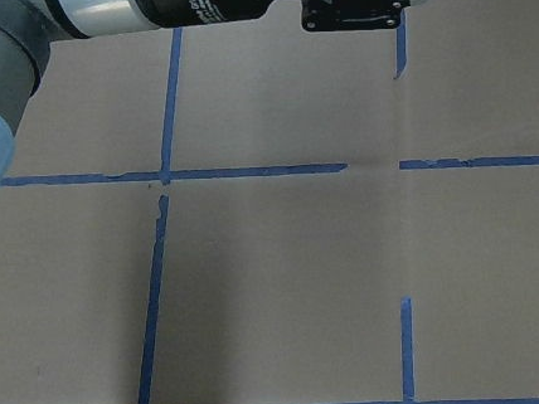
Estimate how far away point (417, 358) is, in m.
0.802
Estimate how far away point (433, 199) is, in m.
0.867
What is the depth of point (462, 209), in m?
0.862
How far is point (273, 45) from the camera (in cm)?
95.1
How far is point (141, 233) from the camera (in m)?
0.869
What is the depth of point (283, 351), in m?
0.811
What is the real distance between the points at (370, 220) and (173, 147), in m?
0.222
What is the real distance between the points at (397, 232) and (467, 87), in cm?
17.5
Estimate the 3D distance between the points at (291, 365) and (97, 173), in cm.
29.0
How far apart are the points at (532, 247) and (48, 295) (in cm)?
46.7
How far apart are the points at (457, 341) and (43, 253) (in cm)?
41.4
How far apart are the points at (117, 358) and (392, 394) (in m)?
0.260
